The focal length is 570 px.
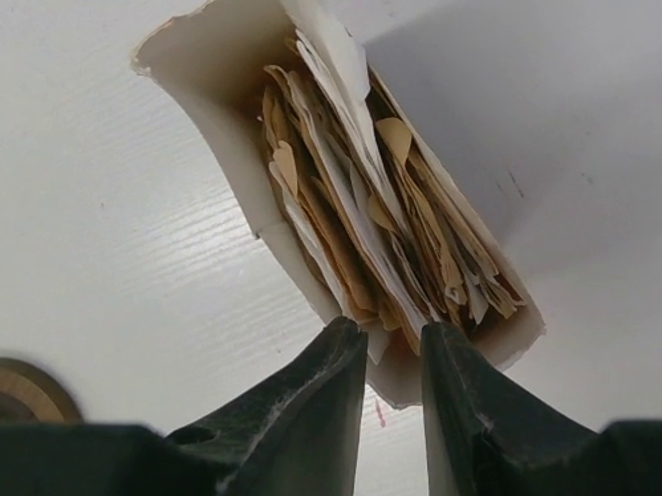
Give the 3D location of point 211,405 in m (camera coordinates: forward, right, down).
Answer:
(0.341, -0.068, 0.092)

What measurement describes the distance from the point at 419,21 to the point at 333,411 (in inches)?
9.21

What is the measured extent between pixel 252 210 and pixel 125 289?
195 millimetres

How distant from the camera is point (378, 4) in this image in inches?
11.28

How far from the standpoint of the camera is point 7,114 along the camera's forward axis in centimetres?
34.1

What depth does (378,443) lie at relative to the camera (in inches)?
12.66

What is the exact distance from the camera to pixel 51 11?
326 millimetres

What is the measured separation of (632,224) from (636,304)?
0.137ft

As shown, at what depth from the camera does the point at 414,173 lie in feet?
0.575

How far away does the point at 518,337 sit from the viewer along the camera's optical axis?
0.171 metres

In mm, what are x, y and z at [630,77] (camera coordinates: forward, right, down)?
(264, 146, -83)

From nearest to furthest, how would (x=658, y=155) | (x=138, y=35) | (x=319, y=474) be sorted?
(x=319, y=474) < (x=658, y=155) < (x=138, y=35)

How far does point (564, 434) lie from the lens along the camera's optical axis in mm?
72

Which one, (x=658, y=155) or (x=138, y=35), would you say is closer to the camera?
(x=658, y=155)

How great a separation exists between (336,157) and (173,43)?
0.058 metres

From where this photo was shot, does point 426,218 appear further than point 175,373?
No

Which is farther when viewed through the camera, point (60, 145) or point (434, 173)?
point (60, 145)

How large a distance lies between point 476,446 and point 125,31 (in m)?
0.312

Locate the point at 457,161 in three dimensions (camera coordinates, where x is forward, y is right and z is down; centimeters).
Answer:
(28.8, 6.5, -4.4)

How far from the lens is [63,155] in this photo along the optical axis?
1.108ft

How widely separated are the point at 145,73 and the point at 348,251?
0.078 metres

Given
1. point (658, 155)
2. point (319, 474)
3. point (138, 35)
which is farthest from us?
point (138, 35)

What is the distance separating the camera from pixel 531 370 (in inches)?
11.64
